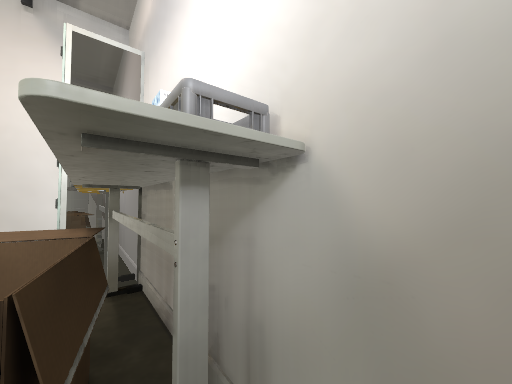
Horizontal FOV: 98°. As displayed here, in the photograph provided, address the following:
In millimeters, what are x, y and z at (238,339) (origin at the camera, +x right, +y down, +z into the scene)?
(-50, 422, 633)

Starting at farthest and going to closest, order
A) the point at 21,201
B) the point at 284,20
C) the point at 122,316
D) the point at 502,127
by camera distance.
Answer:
the point at 21,201 > the point at 122,316 > the point at 284,20 > the point at 502,127

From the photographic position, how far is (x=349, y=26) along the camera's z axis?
0.387m

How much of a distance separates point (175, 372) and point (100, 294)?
0.461 meters

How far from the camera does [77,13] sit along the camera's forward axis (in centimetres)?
216.4

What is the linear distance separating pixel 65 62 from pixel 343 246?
198.8 centimetres

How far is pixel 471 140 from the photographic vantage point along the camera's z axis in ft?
0.858

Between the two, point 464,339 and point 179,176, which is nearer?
point 464,339

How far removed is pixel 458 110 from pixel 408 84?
7.5 centimetres

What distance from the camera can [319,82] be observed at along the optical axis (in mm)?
434

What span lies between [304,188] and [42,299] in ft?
1.661

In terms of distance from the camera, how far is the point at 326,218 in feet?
1.359

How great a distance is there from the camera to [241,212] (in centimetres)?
63.6

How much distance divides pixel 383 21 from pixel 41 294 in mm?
714

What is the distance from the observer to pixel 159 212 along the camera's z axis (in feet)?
4.298

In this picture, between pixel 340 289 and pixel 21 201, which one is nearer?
pixel 340 289

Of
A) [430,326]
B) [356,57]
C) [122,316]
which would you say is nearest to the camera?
[430,326]

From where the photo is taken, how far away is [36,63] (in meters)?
1.976

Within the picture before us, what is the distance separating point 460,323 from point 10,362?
0.602m

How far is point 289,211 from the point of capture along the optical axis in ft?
1.603

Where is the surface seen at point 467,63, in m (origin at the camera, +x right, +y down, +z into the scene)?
(0.254, -0.155, 0.266)

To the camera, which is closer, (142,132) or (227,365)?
(142,132)

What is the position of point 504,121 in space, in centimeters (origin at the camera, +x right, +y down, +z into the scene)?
(27.1, -7.7, 24.1)
